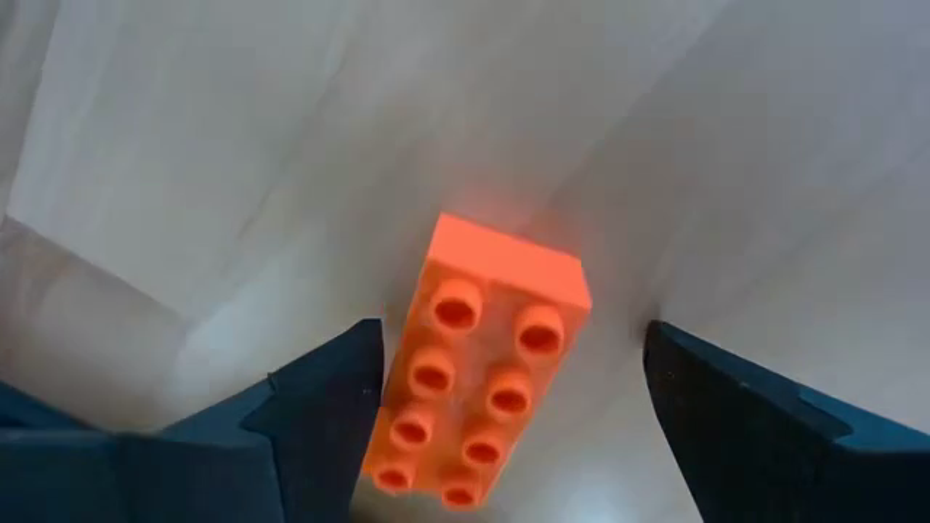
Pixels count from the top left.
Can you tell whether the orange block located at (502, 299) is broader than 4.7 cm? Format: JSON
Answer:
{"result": false}
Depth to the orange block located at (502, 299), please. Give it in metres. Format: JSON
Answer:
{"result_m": 0.09}
